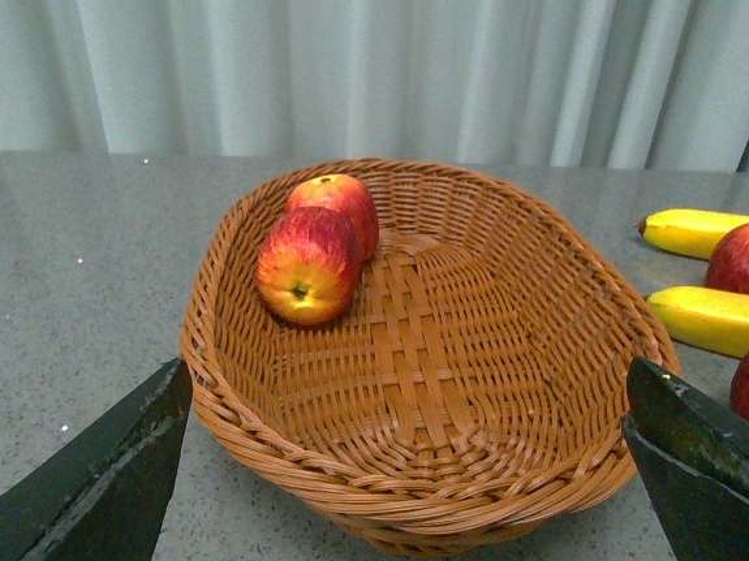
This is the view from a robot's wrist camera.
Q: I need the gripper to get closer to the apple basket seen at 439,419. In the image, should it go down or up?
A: down
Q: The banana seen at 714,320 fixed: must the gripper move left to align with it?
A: nope
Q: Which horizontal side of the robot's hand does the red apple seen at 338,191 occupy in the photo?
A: left
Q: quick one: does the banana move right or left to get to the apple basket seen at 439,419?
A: left
